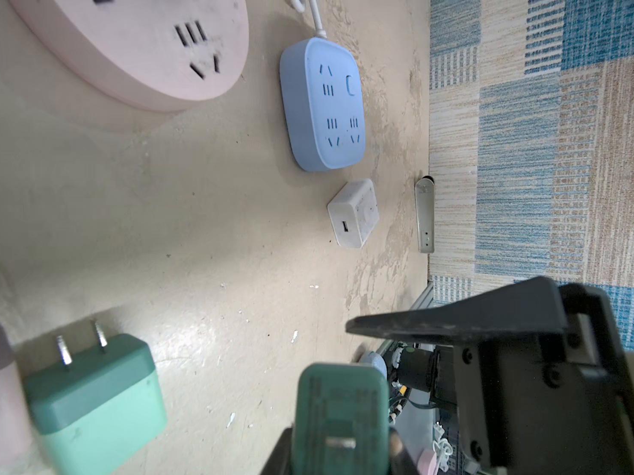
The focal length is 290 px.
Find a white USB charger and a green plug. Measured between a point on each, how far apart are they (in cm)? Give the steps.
White USB charger: at (352, 212), depth ≈ 29.5 cm
Green plug: at (340, 426), depth ≈ 7.8 cm
Offset in the image plane ≈ 8.0 cm
Depth offset = 29.5 − 7.8 = 21.7 cm
Distance = √(offset in the image plane² + depth offset²) = √(8.0² + 21.7²) = 23.1 cm
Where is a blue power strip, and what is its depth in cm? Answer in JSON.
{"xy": [323, 106], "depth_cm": 23.8}
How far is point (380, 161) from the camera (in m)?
0.42
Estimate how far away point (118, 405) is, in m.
0.12
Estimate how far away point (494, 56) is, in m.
0.61
